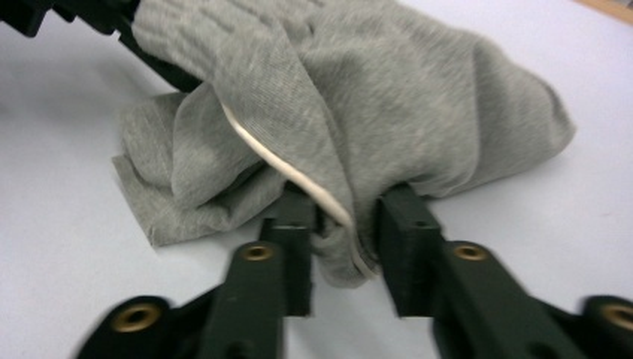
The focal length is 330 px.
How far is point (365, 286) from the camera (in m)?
0.143
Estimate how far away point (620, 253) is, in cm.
16.1
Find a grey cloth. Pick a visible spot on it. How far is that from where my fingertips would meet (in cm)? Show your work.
Where the fingertips would meet: pixel (341, 198), depth ≈ 11.2 cm
Grey cloth: pixel (388, 112), depth ≈ 9.1 cm
Ahead = object depth − fingertip depth = 9.1 − 11.2 = -2.1 cm
Right of the fingertips ≈ 1.2 cm
Down from the fingertips ≈ -2.5 cm
Total distance = √(ahead² + right² + down²) = √((-2.1)² + 1.2² + (-2.5)²) = 3.5 cm
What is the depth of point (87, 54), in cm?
22.2
